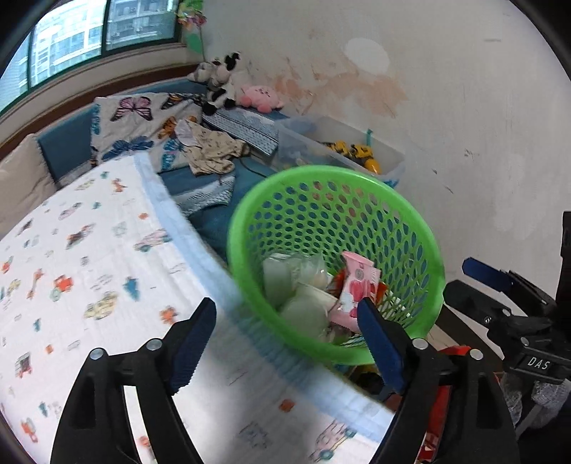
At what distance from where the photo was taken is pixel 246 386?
0.156 metres

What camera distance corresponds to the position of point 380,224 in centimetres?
33.7

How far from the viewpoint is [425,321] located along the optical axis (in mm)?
185

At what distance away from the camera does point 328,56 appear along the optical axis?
66.4 centimetres

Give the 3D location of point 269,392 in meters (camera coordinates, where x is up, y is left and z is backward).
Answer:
(-0.126, 0.013, -0.154)

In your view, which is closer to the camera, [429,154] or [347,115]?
[429,154]

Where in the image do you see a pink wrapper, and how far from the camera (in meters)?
(357, 286), 0.301 meters

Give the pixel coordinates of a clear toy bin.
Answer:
(342, 149)

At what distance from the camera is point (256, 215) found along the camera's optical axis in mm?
270

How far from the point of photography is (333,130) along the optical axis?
84.5cm

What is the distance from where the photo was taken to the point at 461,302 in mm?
104

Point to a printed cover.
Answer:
(89, 268)

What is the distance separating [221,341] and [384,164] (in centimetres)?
81.6

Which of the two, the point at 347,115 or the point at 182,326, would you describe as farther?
the point at 347,115

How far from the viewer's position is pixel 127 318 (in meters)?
0.169

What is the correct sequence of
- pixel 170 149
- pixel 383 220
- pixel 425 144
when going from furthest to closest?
pixel 170 149 > pixel 425 144 > pixel 383 220

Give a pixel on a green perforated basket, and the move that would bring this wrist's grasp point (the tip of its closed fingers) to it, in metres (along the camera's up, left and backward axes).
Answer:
(421, 246), offset (0.029, -0.192, -0.136)

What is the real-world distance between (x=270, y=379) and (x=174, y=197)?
0.768 meters

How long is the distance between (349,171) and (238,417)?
13.39 inches

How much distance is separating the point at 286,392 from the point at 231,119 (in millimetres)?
1116

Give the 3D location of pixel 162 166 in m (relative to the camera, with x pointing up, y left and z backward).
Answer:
(0.330, 0.529, -0.807)
